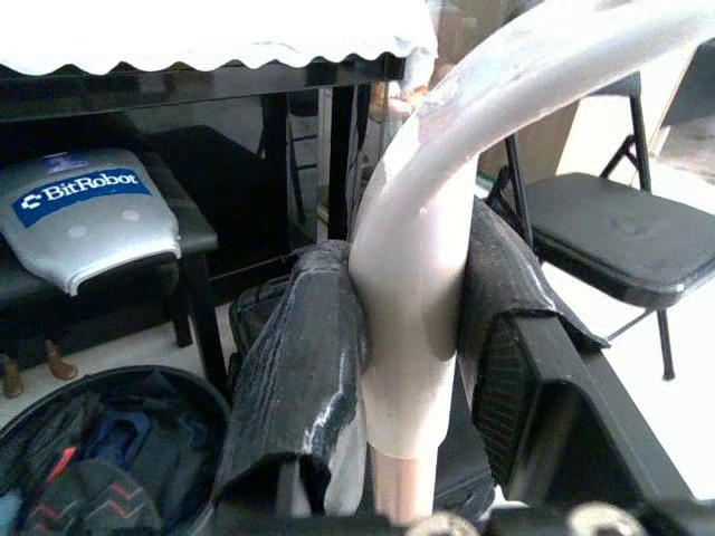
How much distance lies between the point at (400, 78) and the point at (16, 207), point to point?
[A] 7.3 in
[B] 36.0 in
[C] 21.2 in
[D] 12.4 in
C
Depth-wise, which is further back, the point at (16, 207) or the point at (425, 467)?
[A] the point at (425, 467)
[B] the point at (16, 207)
B
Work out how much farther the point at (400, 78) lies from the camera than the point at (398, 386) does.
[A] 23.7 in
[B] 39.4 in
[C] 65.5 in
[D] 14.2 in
A
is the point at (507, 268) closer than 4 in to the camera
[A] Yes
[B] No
A
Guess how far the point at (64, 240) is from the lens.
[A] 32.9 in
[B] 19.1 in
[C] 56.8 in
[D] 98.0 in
B
